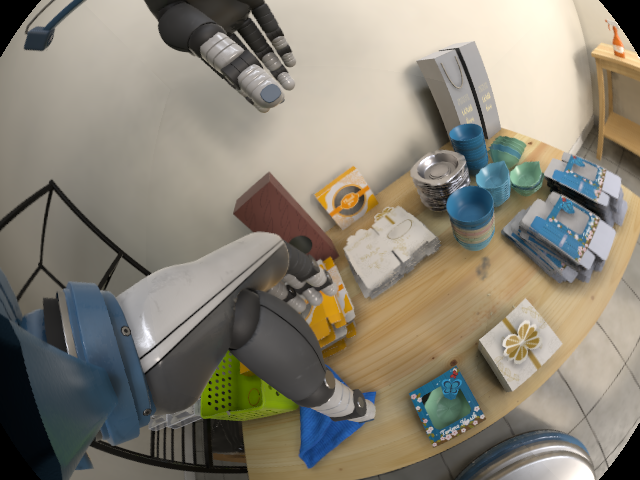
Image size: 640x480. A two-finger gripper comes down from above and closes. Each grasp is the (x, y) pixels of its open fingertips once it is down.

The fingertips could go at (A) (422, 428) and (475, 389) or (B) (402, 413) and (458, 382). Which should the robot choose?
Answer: A

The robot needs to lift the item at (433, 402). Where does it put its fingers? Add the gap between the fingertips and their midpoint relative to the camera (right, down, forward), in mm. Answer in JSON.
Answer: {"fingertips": [[419, 421], [476, 389]], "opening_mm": 90, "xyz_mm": [172, 225, 204]}

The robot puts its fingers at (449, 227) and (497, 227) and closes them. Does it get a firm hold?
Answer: Yes

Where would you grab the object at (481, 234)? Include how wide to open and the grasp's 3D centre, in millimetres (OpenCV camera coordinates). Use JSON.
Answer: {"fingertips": [[449, 230], [497, 223]], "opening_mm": 90, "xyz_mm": [262, -22, 316]}

